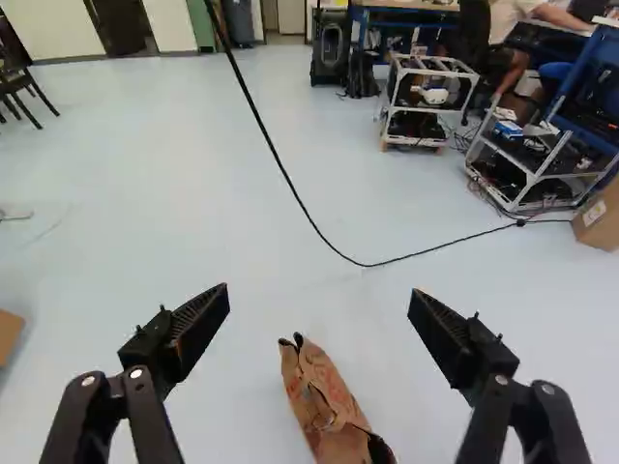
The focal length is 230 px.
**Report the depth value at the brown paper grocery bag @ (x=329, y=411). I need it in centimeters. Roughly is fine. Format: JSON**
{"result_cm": 55}

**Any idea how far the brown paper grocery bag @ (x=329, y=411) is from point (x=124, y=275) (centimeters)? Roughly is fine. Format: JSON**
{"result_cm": 116}

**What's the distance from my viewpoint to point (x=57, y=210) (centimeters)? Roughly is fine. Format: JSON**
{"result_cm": 142}

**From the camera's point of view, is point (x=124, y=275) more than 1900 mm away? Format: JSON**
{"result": false}

